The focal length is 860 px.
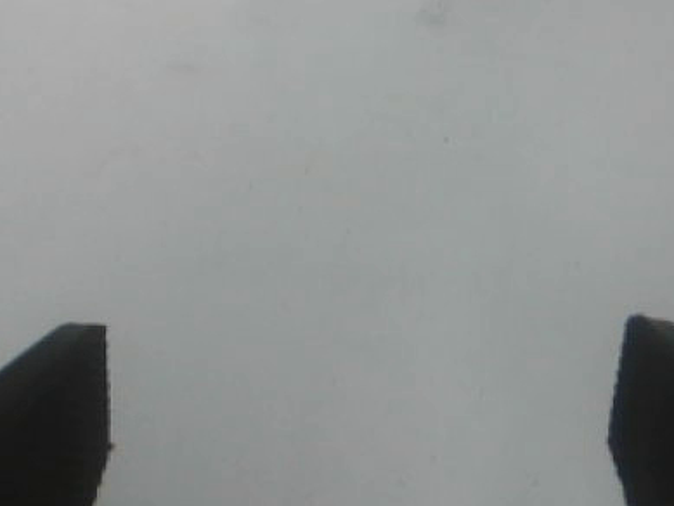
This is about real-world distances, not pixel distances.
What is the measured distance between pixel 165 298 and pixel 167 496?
8.9cm

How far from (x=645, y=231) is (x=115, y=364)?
252mm

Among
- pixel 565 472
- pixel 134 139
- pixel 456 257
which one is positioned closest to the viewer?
pixel 565 472

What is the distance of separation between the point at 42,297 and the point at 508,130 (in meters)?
0.24

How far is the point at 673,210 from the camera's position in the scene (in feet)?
1.36

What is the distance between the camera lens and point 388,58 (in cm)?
47.5

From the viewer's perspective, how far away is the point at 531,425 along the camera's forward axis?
36.7 cm

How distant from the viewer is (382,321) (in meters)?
0.40

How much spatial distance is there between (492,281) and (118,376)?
0.17 m

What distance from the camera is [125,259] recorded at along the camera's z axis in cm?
42.1

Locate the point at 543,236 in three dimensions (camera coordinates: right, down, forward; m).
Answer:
(0.098, -0.008, 0.412)

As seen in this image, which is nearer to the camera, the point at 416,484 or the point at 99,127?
the point at 416,484

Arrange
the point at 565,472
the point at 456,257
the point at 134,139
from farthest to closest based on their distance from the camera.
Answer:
the point at 134,139, the point at 456,257, the point at 565,472

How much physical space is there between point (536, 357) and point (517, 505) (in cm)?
6.2

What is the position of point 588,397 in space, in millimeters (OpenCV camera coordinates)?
(105, 60, 370)

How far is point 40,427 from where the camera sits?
0.327 feet

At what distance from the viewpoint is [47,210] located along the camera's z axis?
1.438 ft

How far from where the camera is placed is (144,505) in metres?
0.36

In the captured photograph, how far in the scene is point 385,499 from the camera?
35.7 centimetres

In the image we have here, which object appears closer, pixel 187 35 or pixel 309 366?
pixel 309 366

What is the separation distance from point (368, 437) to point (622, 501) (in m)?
0.10

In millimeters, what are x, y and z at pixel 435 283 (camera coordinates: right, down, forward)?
(46, 14, 404)
